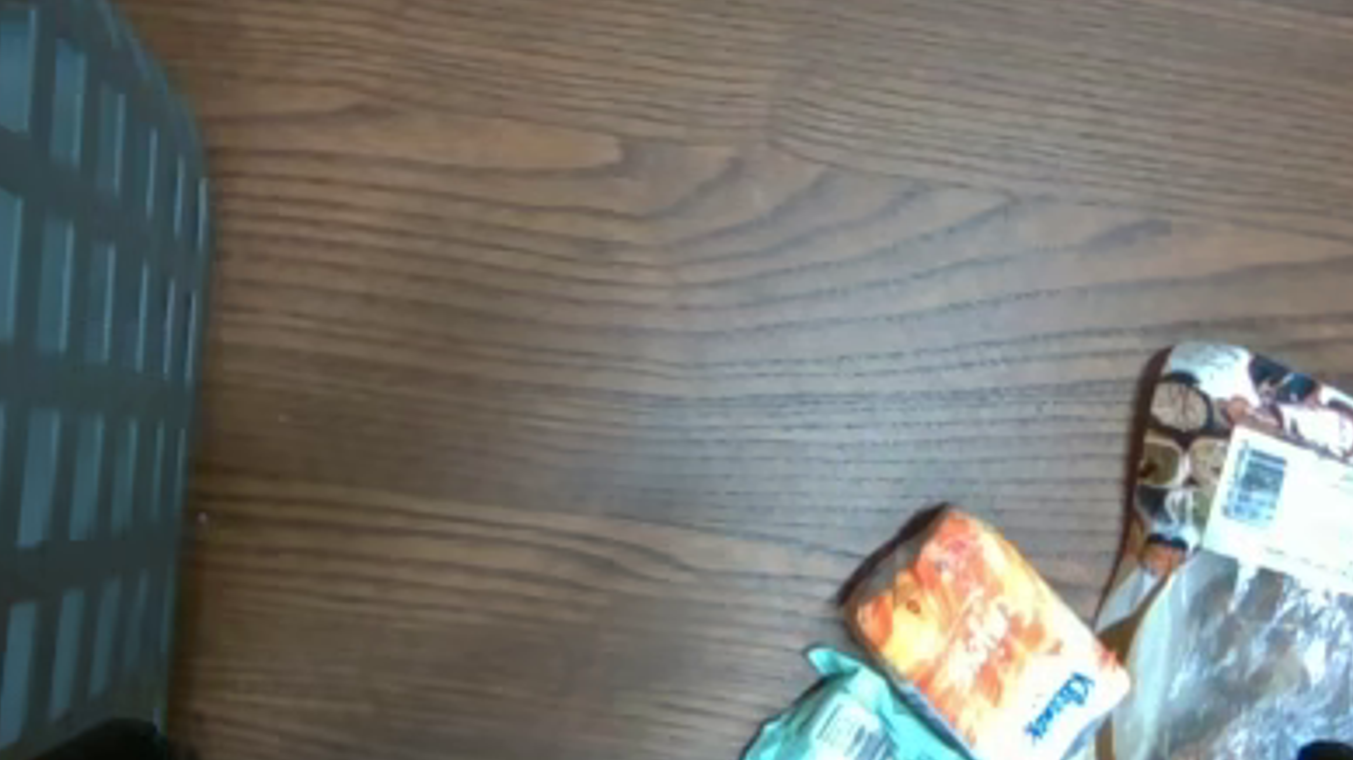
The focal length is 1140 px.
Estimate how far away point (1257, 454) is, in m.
0.345
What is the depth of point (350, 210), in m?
0.358
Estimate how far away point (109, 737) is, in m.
0.088
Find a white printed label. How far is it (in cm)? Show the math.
Location: (1302, 507)
Opposite edges: (1284, 573), (1323, 457)
Span in the image = sqrt((1323 - 1284)^2 + (573 - 457)^2) = 122 px
True span ≈ 3.7 cm
Depth = focal length * true span / span in the image = 1140 * 3.7 / 122 = 34.6 cm
